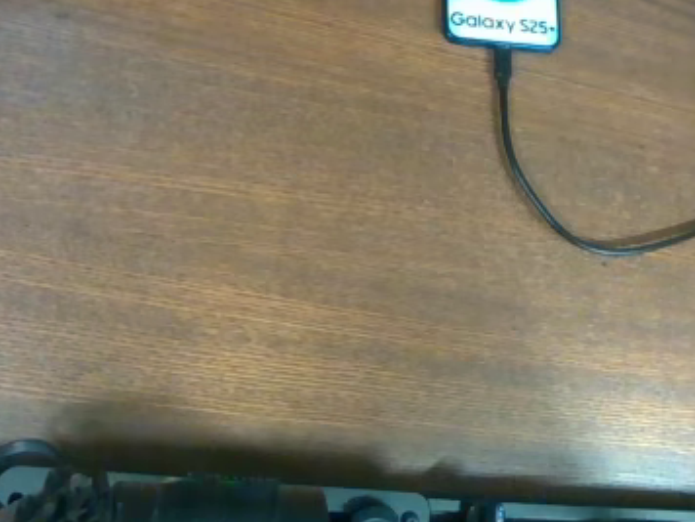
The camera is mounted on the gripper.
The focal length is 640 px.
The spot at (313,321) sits 35 cm from the camera.
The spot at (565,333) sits 37 cm from the camera.
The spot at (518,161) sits 38 cm from the camera.
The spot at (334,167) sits 37 cm from the camera.
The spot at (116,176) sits 35 cm from the camera.
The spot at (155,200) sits 35 cm from the camera.
